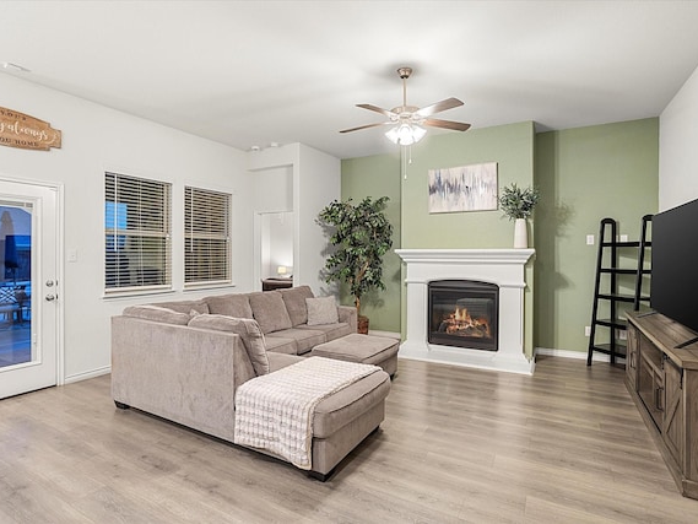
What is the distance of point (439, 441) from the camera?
2.82m

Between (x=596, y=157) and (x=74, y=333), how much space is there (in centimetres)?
618

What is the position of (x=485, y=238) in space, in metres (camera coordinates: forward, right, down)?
(4.88, 1.65, -0.28)

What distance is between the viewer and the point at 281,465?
8.15 feet

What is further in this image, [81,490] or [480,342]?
[480,342]

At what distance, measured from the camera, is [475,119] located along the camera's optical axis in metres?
4.60

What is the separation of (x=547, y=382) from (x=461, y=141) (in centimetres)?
294

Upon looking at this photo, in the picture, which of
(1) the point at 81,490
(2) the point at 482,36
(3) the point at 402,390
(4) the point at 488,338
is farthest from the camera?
(4) the point at 488,338

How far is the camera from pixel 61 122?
4003 mm

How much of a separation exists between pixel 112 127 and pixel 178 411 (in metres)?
3.29

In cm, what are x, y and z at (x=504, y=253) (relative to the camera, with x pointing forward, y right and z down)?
(459, 178, -10)

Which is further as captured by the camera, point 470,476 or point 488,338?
point 488,338

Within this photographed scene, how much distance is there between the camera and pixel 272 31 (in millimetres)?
2846

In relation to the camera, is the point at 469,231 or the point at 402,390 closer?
the point at 402,390

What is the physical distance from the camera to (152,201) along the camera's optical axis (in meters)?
4.96

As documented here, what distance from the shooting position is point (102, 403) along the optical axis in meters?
3.53

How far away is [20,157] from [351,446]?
12.7ft

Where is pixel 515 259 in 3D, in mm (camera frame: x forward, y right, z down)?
(4575, 1901, -29)

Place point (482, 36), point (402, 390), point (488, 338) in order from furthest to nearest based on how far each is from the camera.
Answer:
point (488, 338) → point (402, 390) → point (482, 36)

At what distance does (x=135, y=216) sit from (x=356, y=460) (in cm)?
384

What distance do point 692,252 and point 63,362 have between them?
5386mm

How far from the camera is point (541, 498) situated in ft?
7.06

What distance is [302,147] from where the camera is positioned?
19.0 ft
